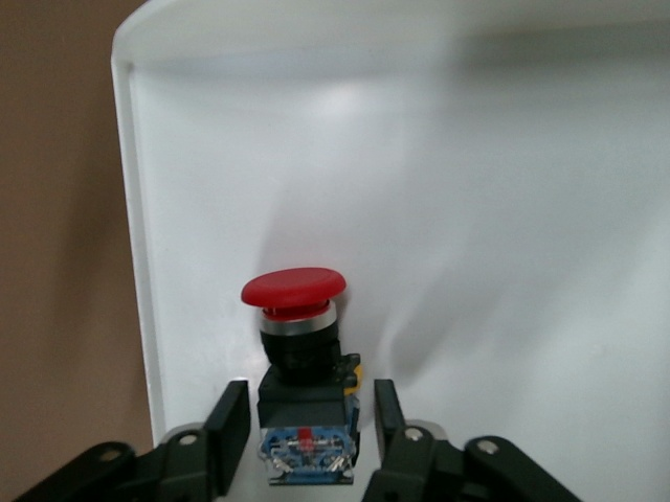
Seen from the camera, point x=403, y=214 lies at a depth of 16.9 cm.
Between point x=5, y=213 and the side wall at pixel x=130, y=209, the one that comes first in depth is the side wall at pixel x=130, y=209.
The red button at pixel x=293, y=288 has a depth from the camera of 15.1 cm.
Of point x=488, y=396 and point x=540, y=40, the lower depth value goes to point x=540, y=40.
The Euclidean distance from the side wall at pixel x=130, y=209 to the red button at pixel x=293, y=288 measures 8.3 cm.
